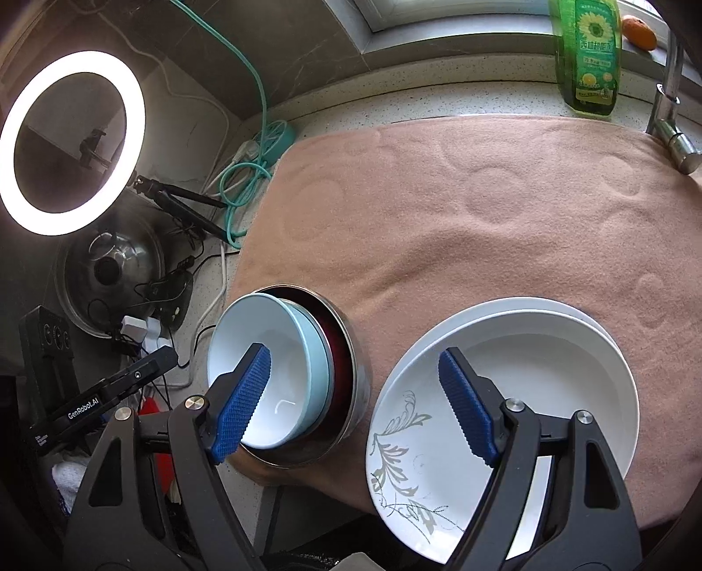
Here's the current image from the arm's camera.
For this image, determine the depth of the spot at pixel [251, 93].
Answer: 459 mm.
What's the depth to the spot at pixel [265, 141]?
Answer: 467 mm.
Say whether the spot at pixel [508, 229] sits closer to the lens than the spot at pixel [456, 201] does. Answer yes or no.
Answer: Yes.
